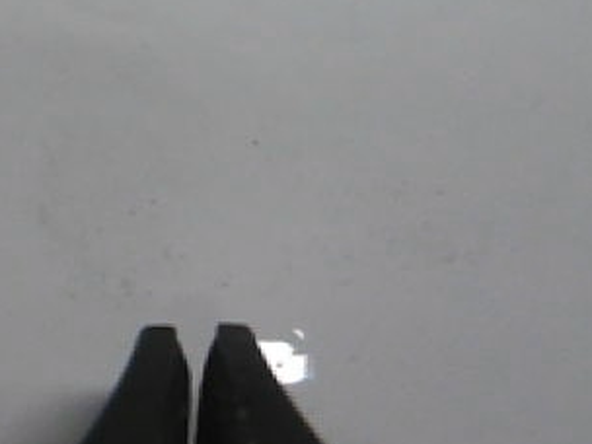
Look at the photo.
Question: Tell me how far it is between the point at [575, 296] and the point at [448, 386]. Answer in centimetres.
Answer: Roughly 2.3 centimetres in a straight line.

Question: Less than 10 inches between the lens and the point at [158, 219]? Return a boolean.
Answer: true

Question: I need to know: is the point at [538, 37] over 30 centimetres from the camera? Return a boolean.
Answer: false

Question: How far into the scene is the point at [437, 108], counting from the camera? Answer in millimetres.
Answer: Roughly 146 millimetres from the viewpoint.

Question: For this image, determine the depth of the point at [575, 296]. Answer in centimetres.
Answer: It's roughly 14.7 centimetres from the lens.

